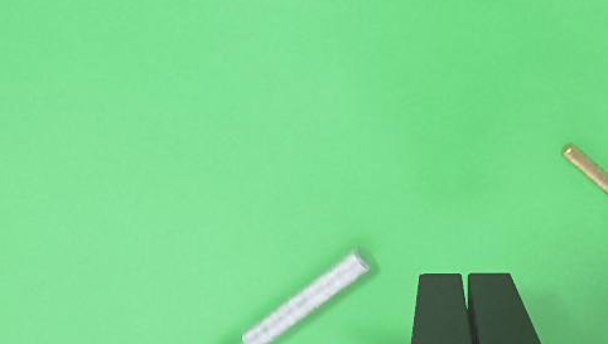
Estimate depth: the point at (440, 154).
5.4 in.
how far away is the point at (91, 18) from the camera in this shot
5.3 in.
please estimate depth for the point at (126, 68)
5.5 in.
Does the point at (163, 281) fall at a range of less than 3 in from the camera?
Nope.
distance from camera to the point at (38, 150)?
5.9 in.
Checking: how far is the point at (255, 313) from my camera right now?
6.4 in.
